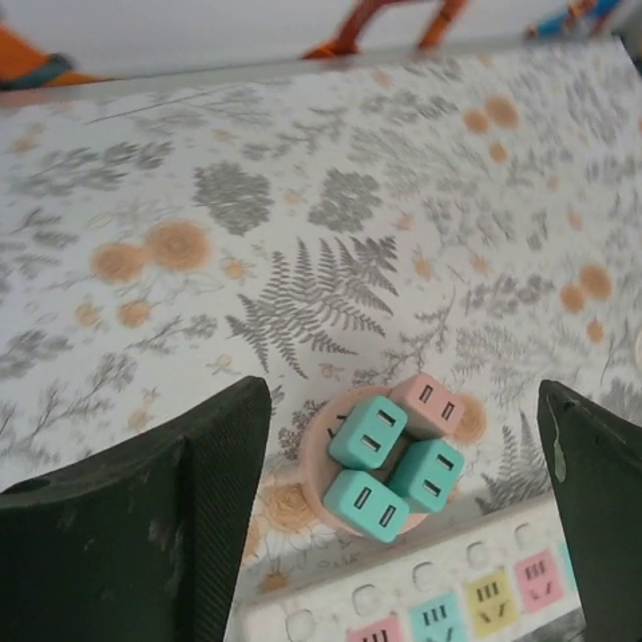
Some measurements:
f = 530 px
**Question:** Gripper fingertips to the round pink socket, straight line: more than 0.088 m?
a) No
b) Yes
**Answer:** b) Yes

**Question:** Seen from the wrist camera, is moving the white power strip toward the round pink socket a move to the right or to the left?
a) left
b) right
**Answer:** a) left

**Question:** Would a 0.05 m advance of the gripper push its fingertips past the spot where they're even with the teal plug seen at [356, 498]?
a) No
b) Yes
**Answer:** b) Yes

